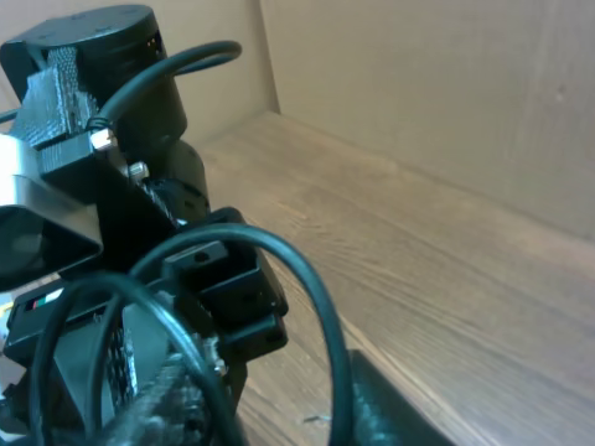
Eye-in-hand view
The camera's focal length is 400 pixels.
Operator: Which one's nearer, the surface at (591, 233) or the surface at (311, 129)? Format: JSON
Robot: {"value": "surface at (591, 233)"}
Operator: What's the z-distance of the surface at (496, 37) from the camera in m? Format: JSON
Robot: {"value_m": 0.618}
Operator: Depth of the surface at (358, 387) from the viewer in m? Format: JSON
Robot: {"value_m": 0.077}
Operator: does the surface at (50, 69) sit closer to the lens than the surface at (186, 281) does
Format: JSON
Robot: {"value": true}
